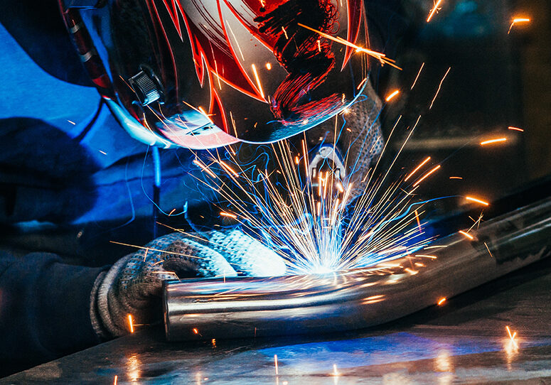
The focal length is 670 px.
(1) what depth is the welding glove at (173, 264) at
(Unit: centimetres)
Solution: ~66.8 centimetres
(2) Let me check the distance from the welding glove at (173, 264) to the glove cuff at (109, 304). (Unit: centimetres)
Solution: ~7.9 centimetres
